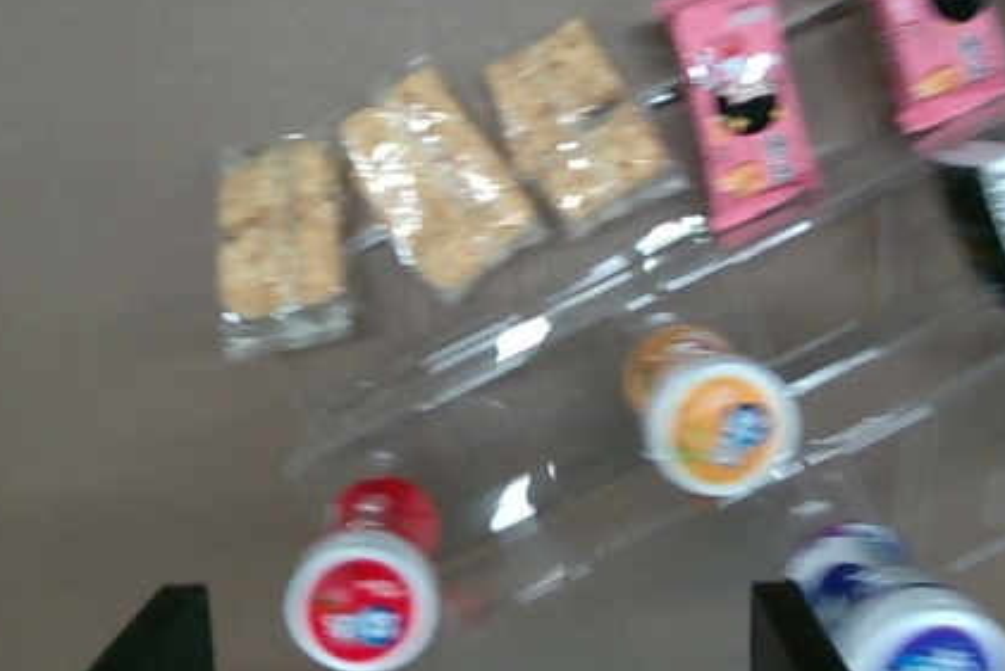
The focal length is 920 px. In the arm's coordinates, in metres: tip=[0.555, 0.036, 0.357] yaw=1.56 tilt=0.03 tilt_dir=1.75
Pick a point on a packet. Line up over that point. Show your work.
Packet: pixel (724, 22)
Spot straight below the gripper: (512, 293)
Error right in the picture ~ 0.107 m
Error up in the picture ~ 0.137 m
Picture right, in the arm's axes = (cos(yaw), sin(yaw)) = (cos(1.56), sin(1.56)) = (0.011, 1.000)
Picture up, in the arm's axes = (-sin(yaw), cos(yaw)) = (-1.000, 0.011)
Move = error right * picture right + error up * picture up = 0.107 * (0.011, 1.000) + 0.137 * (-1.000, 0.011) = (-0.136, 0.109) m
Goal = tip + move = (0.555, 0.036) + (-0.136, 0.109) = (0.419, 0.145) m
Distance to move = sqrt((-0.136)**2 + 0.109**2) = 0.174 m
Lined up before the move (within 0.02 m)? 0.174 >= 0.02, so no
